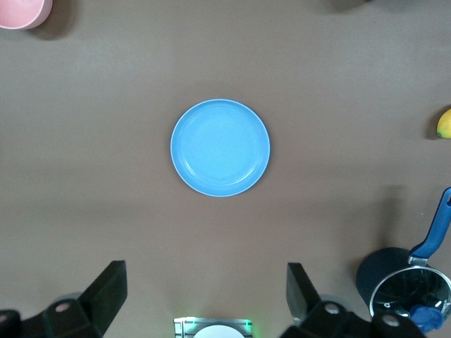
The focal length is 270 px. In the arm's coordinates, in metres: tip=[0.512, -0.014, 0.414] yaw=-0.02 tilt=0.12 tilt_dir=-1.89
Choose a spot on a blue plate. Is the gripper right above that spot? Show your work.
Blue plate: pixel (220, 147)
Spot straight below the gripper: (227, 152)
Offset right in the picture ~ -0.014 m
Offset up in the picture ~ 0.012 m
Picture right, in the arm's axes = (cos(yaw), sin(yaw)) = (cos(-0.02), sin(-0.02)) = (1.000, -0.020)
Picture up, in the arm's axes = (-sin(yaw), cos(yaw)) = (0.020, 1.000)
Move = offset right * picture right + offset up * picture up = -0.014 * (1.000, -0.020) + 0.012 * (0.020, 1.000) = (-0.014, 0.012) m
New position = tip + move = (0.512, -0.014) + (-0.014, 0.012) = (0.498, -0.002) m
Length of the move = sqrt((-0.014)**2 + 0.012**2) = 0.018 m
Lined up (within 0.02 m)? 0.018 < 0.02, so yes
